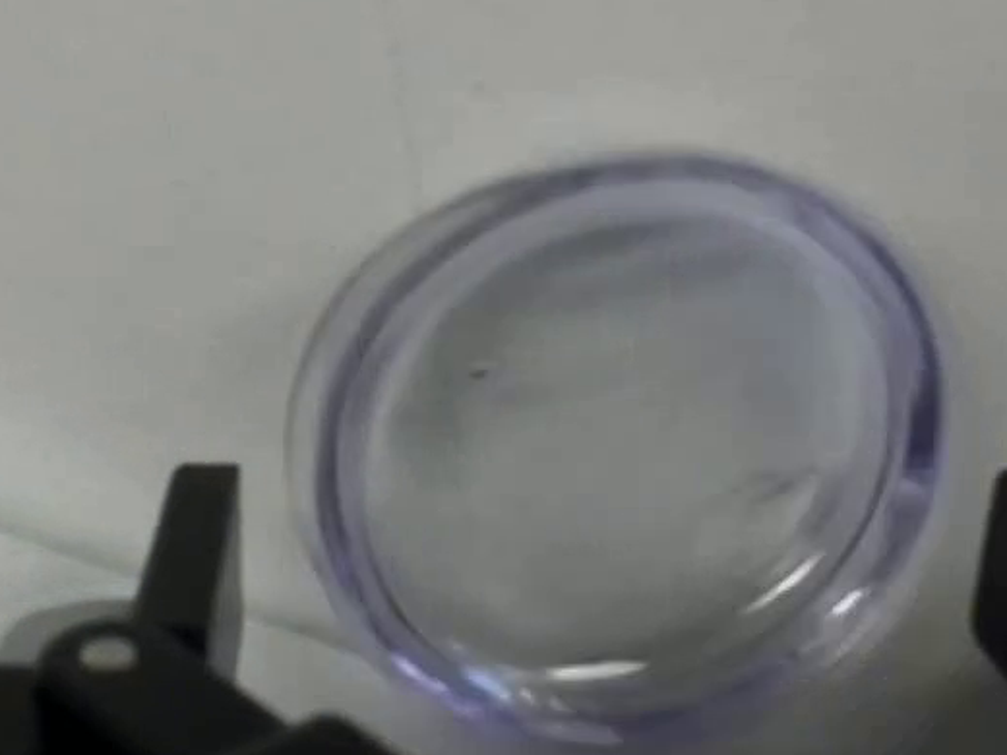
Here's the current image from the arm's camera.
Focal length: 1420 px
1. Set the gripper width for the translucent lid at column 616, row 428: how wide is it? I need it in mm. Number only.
84
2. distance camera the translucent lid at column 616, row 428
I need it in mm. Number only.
183
